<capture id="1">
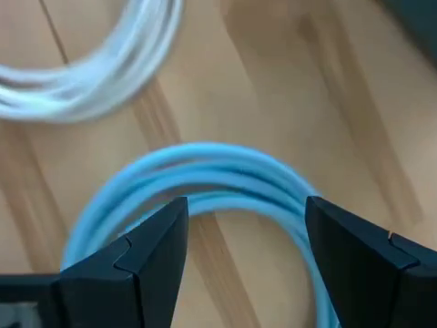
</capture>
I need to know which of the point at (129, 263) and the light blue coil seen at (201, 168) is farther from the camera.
The light blue coil seen at (201, 168) sits farther back.
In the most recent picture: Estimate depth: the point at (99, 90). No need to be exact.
That's 15 centimetres.
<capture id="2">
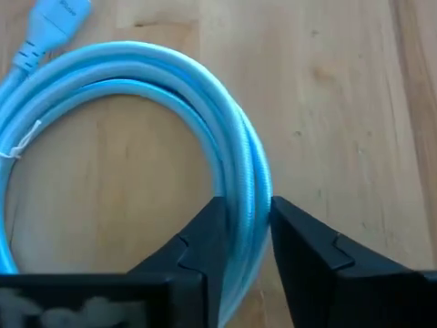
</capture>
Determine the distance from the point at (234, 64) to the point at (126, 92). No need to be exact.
That's roughly 5 centimetres.
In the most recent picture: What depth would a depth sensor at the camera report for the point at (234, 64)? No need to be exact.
13 centimetres from the camera.
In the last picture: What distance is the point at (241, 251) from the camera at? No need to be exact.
About 10 centimetres from the camera.
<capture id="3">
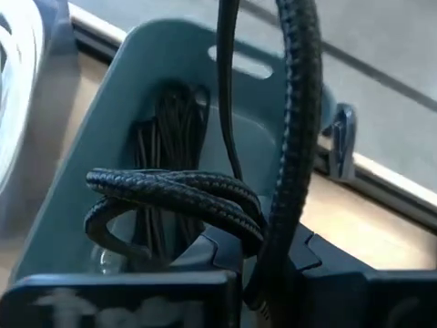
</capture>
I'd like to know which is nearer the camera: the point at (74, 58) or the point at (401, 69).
The closer one is the point at (74, 58).
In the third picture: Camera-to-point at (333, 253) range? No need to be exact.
Roughly 7 centimetres from the viewpoint.
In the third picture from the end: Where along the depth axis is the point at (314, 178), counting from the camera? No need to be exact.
Close to 15 centimetres.
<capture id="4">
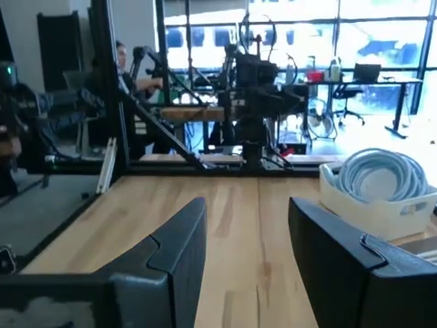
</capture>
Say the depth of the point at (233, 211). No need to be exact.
The point at (233, 211) sits about 62 centimetres away.
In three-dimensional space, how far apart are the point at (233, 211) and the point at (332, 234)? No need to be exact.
It's about 55 centimetres.
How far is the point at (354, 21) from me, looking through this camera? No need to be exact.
Looks like 380 centimetres.
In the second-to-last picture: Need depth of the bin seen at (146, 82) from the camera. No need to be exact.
It's 23 centimetres away.
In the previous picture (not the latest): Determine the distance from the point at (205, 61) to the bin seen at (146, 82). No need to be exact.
Estimated: 5 centimetres.
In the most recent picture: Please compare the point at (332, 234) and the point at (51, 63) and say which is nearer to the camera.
the point at (332, 234)
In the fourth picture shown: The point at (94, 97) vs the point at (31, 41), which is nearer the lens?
The nearer one is the point at (94, 97).
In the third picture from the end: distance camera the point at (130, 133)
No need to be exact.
The depth is 13 centimetres.
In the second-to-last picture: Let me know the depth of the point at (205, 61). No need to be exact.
Estimated at 22 centimetres.
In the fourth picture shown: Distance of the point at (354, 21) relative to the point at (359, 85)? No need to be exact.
Roughly 96 centimetres.
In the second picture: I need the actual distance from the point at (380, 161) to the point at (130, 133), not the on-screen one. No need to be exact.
Looks like 10 centimetres.
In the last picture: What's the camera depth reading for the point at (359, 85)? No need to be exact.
I'd estimate 353 centimetres.
